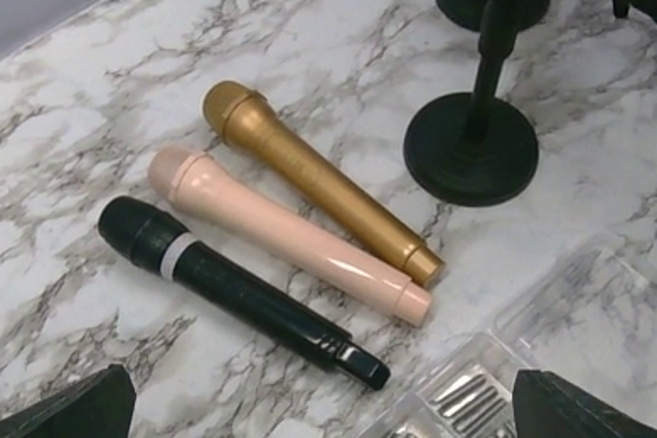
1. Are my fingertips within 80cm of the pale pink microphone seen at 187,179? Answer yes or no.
Yes.
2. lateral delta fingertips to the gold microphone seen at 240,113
8.2cm left.
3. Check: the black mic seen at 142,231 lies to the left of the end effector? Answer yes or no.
Yes.
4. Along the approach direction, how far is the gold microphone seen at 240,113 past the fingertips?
36.1cm.
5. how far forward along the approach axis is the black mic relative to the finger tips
25.7cm.
